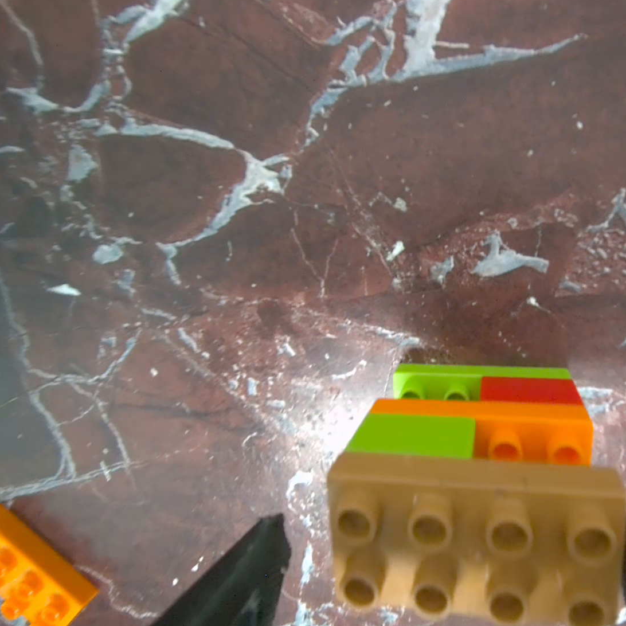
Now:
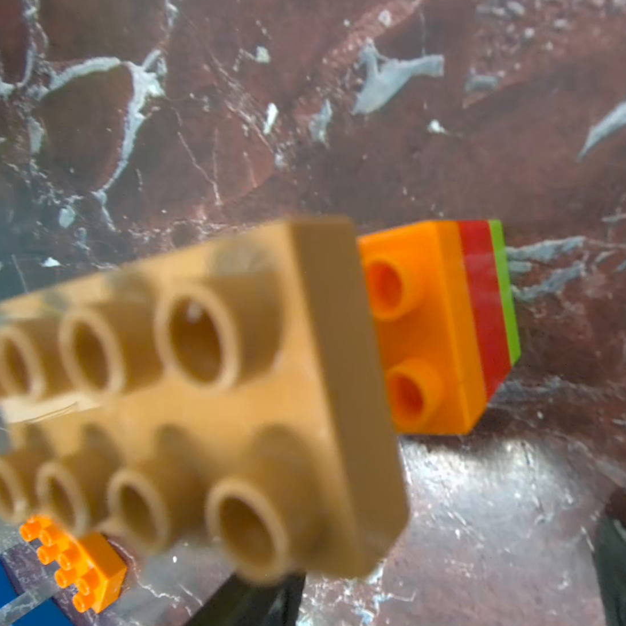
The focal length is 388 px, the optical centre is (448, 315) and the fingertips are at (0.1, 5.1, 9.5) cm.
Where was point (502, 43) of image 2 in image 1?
[589, 269]
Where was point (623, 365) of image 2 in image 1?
[618, 463]
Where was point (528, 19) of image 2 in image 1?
[608, 262]
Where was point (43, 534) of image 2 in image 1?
out of view
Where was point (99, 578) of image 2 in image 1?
[69, 604]
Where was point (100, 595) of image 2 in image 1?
[65, 622]
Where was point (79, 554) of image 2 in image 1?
[42, 583]
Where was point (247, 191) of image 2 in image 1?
[357, 296]
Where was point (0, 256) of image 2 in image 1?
out of view
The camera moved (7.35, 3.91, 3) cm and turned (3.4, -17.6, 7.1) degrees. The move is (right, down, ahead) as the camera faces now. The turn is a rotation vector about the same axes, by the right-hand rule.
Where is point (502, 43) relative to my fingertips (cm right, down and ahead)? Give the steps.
In image 1: (589, 269)
Lens distortion: small
Corrected for the turn = (589, 269) rotated by (-3.4, 17.6, -7.1) degrees = (737, 258)
Disparity in x = 737 − 502 = 235 px
Pixels from centre = 737 − 448 = 289 px
Depth = (focal length × move right − pixels from centre × move ahead) ÷ disparity = (388 × 7.35 − 289 × 3) ÷ 235 = (2851.8 − 867) ÷ 235 = 1984.8 ÷ 235 = 8.4 cm
Right of the camera ≈ 1.2 cm
Down from the camera ≈ -5.5 cm
From the fingertips = (right, down, depth) − fingertips = (1.2, -5.5, 8.4) − (0.1, 5.1, 9.5) = (1.1, -10.6, -1.1) cm
Would the fingertips close on that exact spot? no
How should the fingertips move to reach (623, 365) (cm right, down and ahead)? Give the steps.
In image 1: (618, 463)
Lens distortion: small
Corrected for the turn = (618, 463) rotated by (-3.4, 17.6, -7.1) degrees = (822, 491)
Disparity in x = 822 − 623 = 199 px
Pixels from centre = 822 − 448 = 374 px
Depth = (focal length × move right − pixels from centre × move ahead) ÷ disparity = (388 × 7.35 − 374 × 3) ÷ 199 = (2851.8 − 1122) ÷ 199 = 1729.8 ÷ 199 = 8.7 cm
Right of the camera = (x − centre x) × depth ÷ focal length = (623 − 448) × 8.7 ÷ 388 = 3.9 cm
Down from the camera = (y − centre y) × depth ÷ focal length = (365 − 315) × 8.7 ÷ 388 = 1.1 cm
From the fingertips = (right, down, depth) − fingertips = (3.9, 1.1, 8.7) − (0.1, 5.1, 9.5) = (3.8, -4.0, -0.8) cm
Would the fingertips close on that exact spot? no
